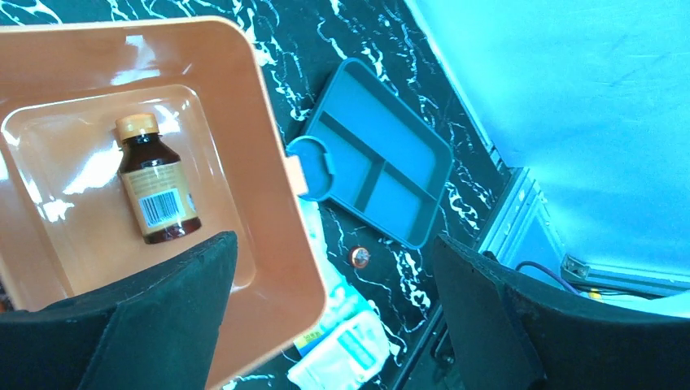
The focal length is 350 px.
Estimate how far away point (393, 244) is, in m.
0.467
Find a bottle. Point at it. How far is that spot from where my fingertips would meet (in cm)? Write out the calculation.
Where the fingertips would meet: at (333, 240), depth ~ 14.9 cm
Bottle: at (151, 174), depth ~ 26.2 cm
Ahead = object depth - fingertip depth = 26.2 - 14.9 = 11.3 cm
Right of the fingertips ~ -13.8 cm
Down from the fingertips ~ -3.6 cm
Total distance = sqrt(ahead**2 + right**2 + down**2) = sqrt(11.3**2 + (-13.8)**2 + (-3.6)**2) = 18.2 cm
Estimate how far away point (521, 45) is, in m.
0.488
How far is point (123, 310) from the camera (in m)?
0.070
